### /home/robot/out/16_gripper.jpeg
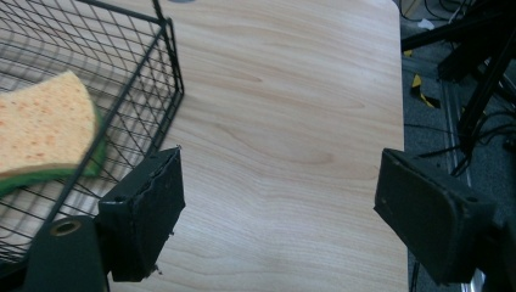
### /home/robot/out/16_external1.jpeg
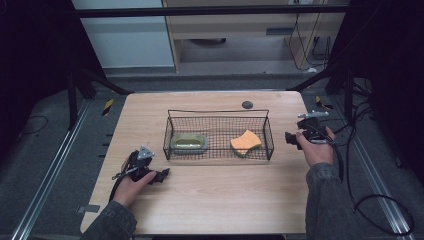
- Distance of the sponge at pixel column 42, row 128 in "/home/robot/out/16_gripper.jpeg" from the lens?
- 16.8 centimeters.
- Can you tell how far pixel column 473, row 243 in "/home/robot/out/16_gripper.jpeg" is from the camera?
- 6.1 centimeters.
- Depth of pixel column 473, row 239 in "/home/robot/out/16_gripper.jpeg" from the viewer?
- 6.1 centimeters.
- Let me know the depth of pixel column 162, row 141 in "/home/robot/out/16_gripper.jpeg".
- 20.6 centimeters.
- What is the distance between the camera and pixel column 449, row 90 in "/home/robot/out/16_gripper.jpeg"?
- 106.3 centimeters.
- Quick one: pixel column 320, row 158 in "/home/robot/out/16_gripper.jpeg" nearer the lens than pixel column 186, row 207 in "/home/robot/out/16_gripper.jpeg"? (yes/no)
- No.
